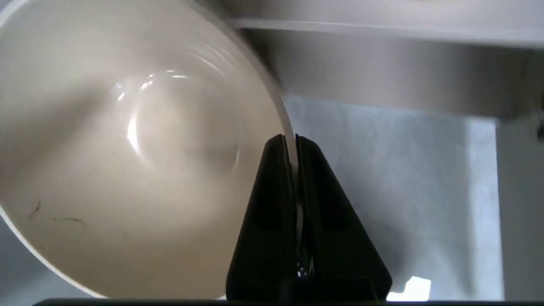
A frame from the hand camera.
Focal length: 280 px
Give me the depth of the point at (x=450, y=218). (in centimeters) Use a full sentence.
In camera coordinates, the point at (x=450, y=218) has a depth of 57.3 centimeters.

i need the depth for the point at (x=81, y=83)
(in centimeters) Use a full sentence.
The z-distance from the camera to the point at (x=81, y=83) is 14.4 centimeters.

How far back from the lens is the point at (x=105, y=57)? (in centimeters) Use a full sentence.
The depth of the point at (x=105, y=57) is 14.1 centimeters.

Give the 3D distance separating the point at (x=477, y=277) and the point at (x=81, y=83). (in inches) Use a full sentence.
The distance separating the point at (x=477, y=277) and the point at (x=81, y=83) is roughly 28.5 inches.

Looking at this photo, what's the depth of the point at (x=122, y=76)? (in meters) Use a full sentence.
The camera sees the point at (x=122, y=76) at a depth of 0.152 meters.

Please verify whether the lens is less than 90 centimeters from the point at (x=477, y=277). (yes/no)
Yes.

